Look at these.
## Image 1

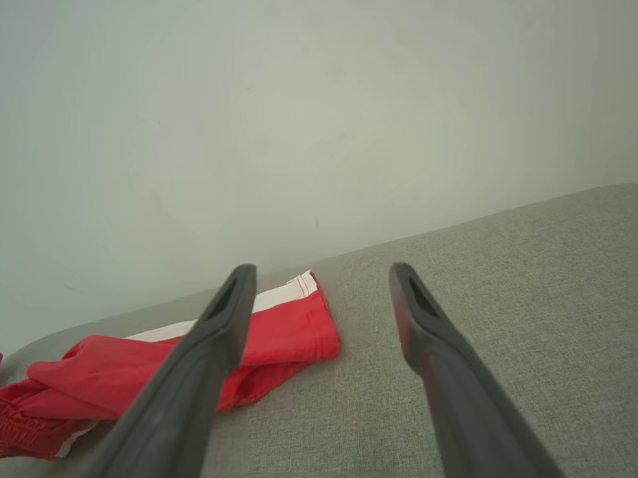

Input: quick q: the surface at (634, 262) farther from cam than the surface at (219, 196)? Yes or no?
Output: no
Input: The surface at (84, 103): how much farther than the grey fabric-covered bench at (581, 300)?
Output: 31.4 centimeters
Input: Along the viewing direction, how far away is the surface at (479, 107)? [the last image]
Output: 47.1 centimeters
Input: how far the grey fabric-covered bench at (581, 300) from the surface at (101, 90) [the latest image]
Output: 67.4 centimeters
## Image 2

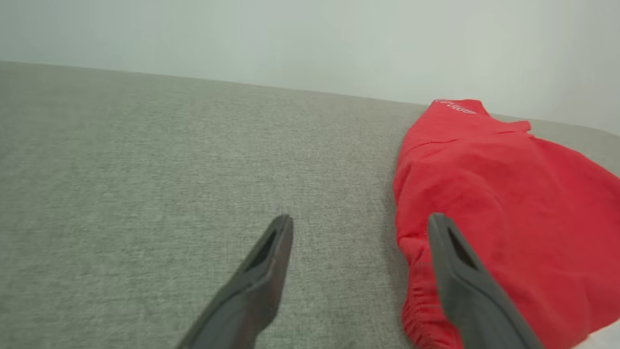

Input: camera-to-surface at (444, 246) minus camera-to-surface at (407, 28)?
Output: -45.0 centimeters
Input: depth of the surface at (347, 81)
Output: 56.4 centimeters
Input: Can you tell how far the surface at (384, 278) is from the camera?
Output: 17.2 centimeters
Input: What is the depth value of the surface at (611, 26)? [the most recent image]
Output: 57.8 centimeters
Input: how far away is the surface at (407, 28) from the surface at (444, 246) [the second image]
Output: 52.7 centimeters
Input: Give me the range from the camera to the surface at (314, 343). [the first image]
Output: 26.4 centimeters
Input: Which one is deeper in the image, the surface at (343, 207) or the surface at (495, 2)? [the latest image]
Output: the surface at (495, 2)
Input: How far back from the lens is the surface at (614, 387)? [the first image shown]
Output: 17.7 centimeters
